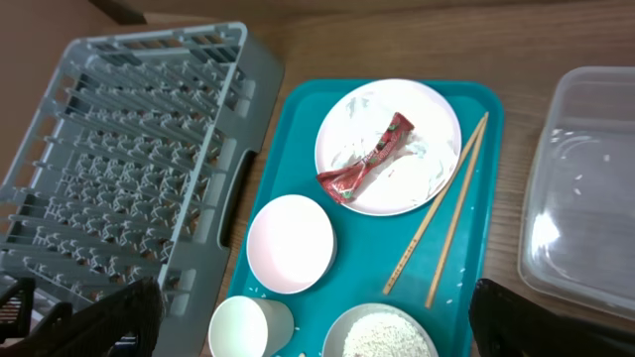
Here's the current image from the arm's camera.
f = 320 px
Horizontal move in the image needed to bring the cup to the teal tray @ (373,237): right.
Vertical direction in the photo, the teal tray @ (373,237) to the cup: down.
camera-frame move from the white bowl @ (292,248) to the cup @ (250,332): 46 millimetres to the left, 88 millimetres down and 55 millimetres back
